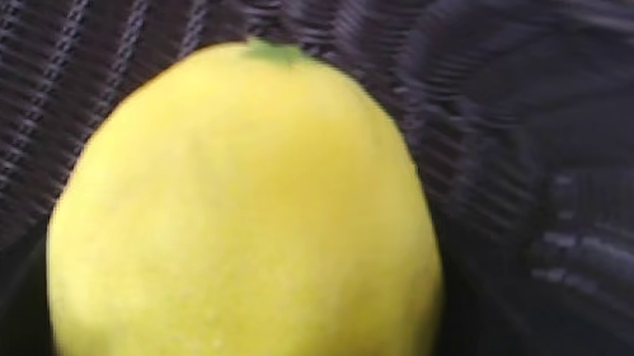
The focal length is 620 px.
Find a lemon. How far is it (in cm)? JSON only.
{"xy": [244, 266], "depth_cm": 7.8}
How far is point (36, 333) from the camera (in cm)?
9.2
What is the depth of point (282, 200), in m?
0.080
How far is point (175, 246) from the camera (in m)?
0.078
